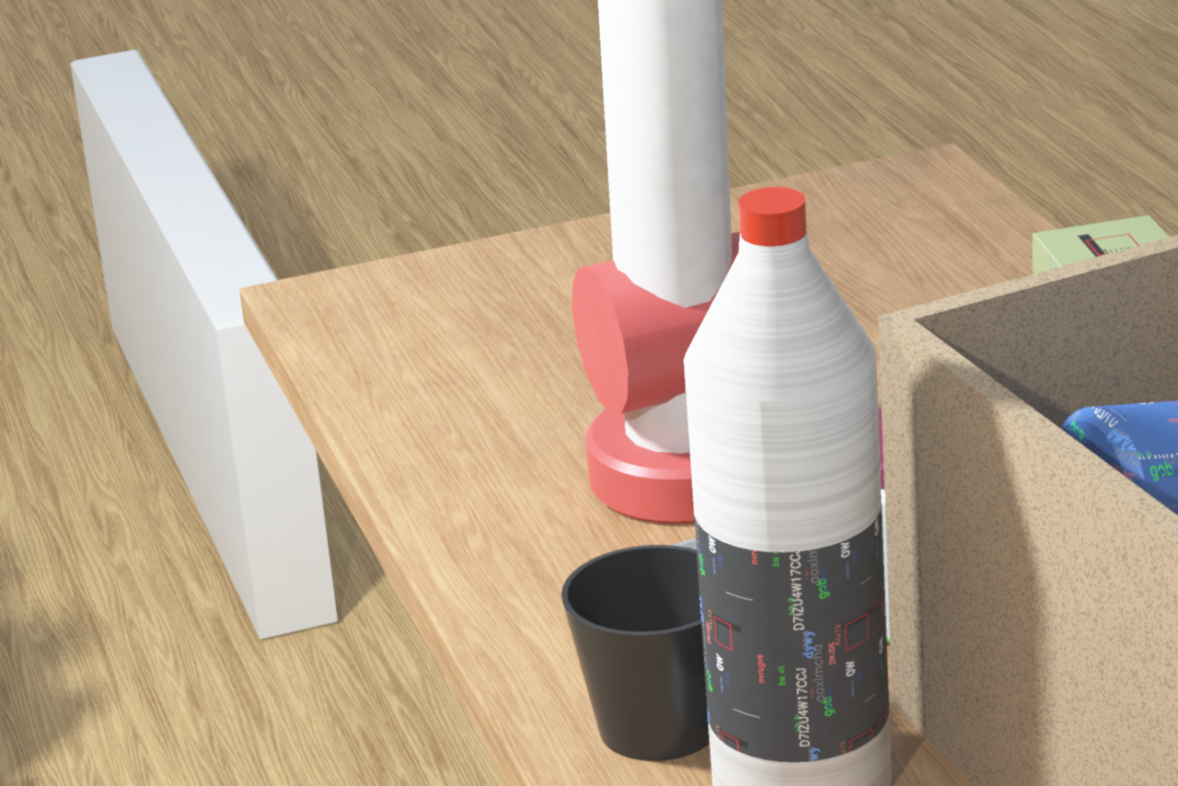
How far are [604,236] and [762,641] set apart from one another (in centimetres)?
72.2

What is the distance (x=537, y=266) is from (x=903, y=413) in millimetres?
642

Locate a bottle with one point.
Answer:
[789, 516]

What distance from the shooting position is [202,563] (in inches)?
118.70

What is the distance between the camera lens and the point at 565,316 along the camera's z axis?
204.6 cm

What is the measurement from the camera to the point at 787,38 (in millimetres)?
4146

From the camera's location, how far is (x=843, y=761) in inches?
59.14

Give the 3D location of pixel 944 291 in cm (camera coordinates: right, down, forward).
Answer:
(22.9, -6.5, 203.7)

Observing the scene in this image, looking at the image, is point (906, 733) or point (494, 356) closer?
point (906, 733)

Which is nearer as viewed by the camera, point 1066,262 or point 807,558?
point 807,558

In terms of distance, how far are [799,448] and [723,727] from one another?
165mm

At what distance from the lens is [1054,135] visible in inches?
149.19

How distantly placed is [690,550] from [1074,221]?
2.05 metres

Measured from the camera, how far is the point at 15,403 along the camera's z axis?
131.95 inches

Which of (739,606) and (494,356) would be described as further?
(494,356)

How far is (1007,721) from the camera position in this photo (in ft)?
4.89

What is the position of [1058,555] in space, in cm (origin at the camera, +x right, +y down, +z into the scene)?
(20.8, 7.2, 139.9)

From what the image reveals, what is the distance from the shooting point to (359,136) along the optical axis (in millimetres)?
3950
